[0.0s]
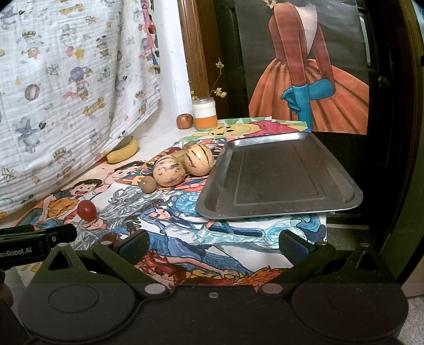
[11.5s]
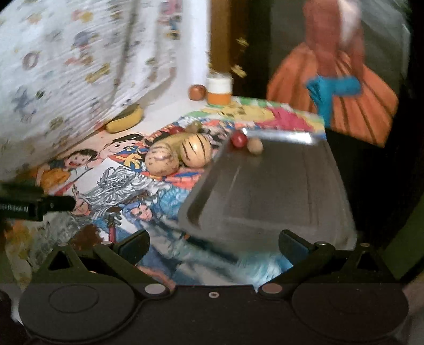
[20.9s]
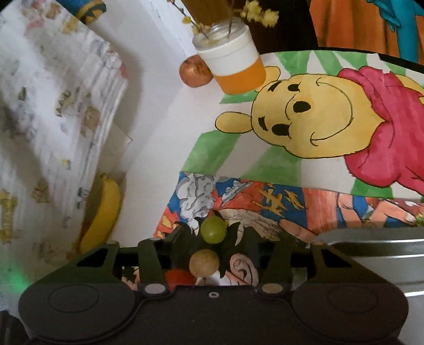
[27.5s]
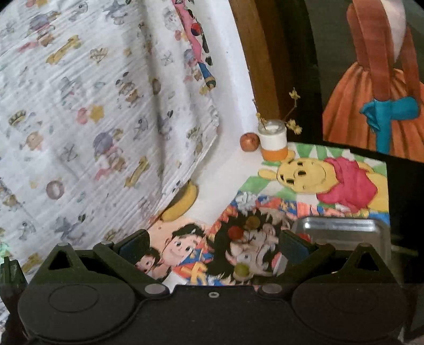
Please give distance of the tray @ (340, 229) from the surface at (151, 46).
~21.5 in
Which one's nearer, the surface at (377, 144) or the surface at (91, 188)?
The surface at (91, 188)
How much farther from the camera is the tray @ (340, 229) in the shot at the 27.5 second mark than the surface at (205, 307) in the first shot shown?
10.8 in
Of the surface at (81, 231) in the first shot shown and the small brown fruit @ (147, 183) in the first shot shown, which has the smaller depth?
The surface at (81, 231) in the first shot shown
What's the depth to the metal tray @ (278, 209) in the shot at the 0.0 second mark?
~8.5 in
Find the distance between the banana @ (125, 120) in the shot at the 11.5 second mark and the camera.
~18.4 in
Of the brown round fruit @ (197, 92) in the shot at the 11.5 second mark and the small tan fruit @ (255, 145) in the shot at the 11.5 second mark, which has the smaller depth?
The small tan fruit
